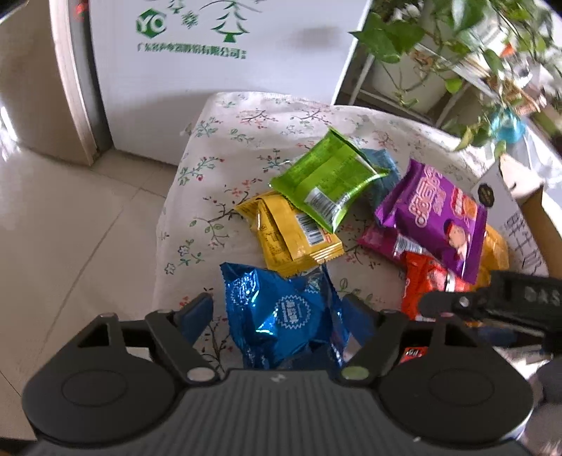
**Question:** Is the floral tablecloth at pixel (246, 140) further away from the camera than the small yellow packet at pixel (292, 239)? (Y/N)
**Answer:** Y.

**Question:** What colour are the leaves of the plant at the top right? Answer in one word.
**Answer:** Green

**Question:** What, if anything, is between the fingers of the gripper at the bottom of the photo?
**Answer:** A shiny blue packet

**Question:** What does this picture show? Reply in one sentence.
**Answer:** A black gripper reaches over a table with a floral cloth, where several colourful shiny packets are spread out near a leafy plant.

